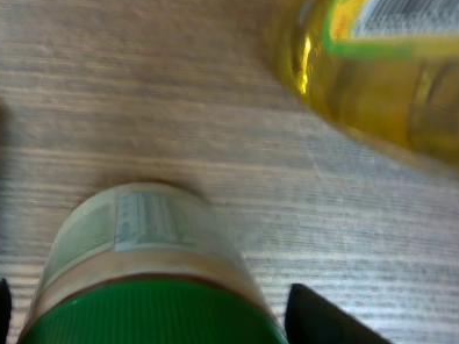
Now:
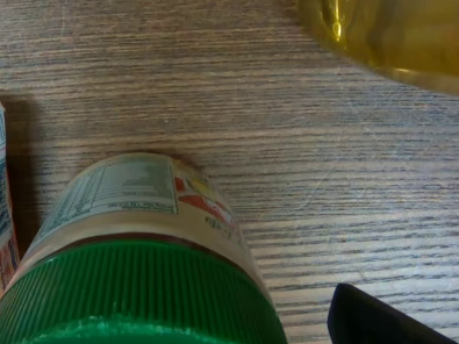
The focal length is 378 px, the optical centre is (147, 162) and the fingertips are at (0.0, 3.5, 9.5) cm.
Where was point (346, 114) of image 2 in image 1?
[303, 157]
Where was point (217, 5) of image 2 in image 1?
[197, 40]
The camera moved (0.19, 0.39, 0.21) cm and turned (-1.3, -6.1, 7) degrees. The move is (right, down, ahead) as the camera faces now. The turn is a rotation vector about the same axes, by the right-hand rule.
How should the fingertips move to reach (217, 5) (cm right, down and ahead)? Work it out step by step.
In image 1: (197, 40)
Lens distortion: small, but there's too little parallax to triangulate reliably
Depth by eye ≈ 11.7 cm
Right of the camera = (x − centre x) × depth / focal length = (217 − 147) × 11.7 / 378 = 2.2 cm
Down from the camera = (y − centre y) × depth / focal length = (5 − 162) × 11.7 / 378 = -4.9 cm
Offset = (right, down, depth) − fingertips = (2.2, -4.9, 11.7) − (0.0, 3.5, 9.5) = (2.2, -8.4, 2.2) cm
Is that point where the fingertips would close? no
